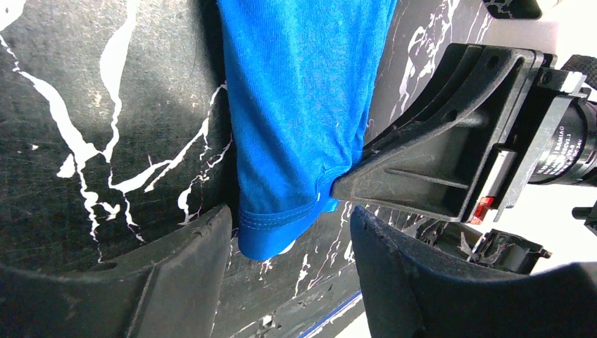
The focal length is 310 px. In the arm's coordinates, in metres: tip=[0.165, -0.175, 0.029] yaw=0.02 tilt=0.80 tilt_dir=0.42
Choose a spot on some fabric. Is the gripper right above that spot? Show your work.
Fabric: pixel (303, 45)
Spot straight below the gripper: (287, 207)
Offset right in the picture ≈ 0.013 m
Offset up in the picture ≈ 0.073 m
Picture right, in the arm's axes = (cos(yaw), sin(yaw)) = (cos(0.02), sin(0.02)) = (1.000, 0.020)
Picture up, in the arm's axes = (-sin(yaw), cos(yaw)) = (-0.020, 1.000)
Move = offset right × picture right + offset up × picture up = 0.013 × (1.000, 0.020) + 0.073 × (-0.020, 1.000) = (0.012, 0.073) m
Target = tip + move = (0.165, -0.175) + (0.012, 0.073) = (0.177, -0.102) m
Length of the move = √(0.012² + 0.073²) = 0.074 m
Lined up (within 0.02 m)? 0.074 ≥ 0.02, so no
